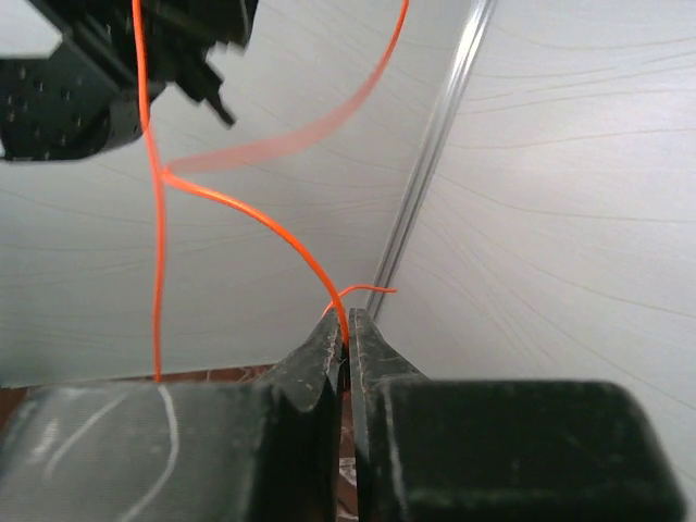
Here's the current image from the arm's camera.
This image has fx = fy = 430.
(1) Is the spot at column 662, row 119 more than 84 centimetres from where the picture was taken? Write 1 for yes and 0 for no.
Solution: 0
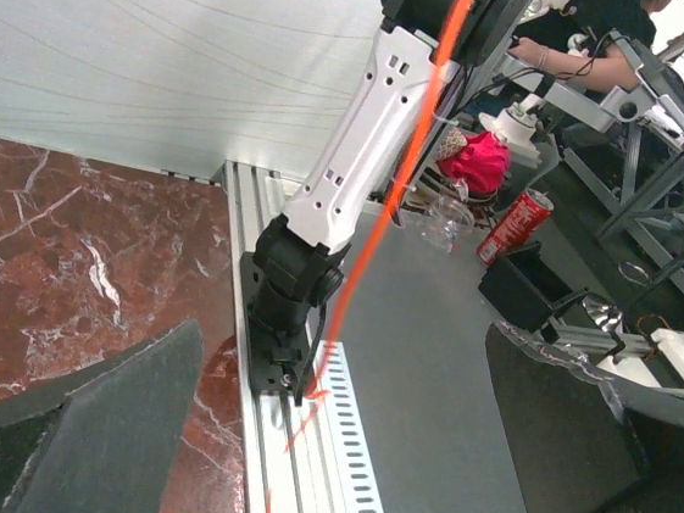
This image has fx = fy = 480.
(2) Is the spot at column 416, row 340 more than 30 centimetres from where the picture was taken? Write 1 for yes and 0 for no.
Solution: 1
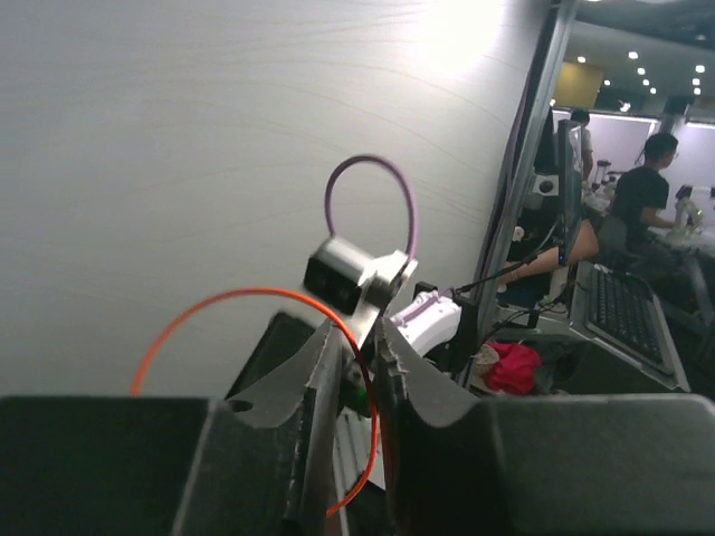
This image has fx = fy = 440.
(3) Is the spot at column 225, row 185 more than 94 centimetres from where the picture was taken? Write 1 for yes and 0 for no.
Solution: 0
